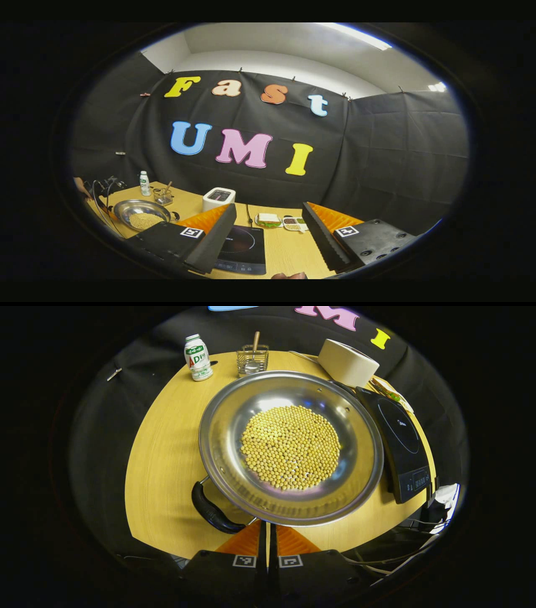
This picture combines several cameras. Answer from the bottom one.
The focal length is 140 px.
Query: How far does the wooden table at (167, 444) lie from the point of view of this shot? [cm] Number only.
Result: 22.6
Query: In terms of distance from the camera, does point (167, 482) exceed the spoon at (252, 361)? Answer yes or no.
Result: No
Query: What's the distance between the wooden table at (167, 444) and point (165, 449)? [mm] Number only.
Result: 13
